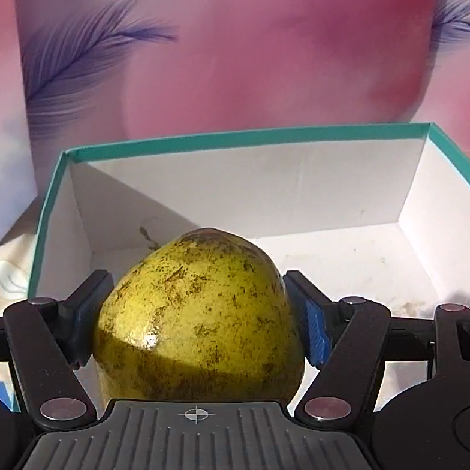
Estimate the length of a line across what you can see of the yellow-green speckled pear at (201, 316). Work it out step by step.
Actual size ≈ 5.3 cm
Edges: (96, 314), (299, 318)
Apparent size = sqrt((299 - 96)^2 + (318 - 314)^2) = 203 px
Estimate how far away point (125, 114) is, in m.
0.394
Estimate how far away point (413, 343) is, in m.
0.087
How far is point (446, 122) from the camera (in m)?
0.462
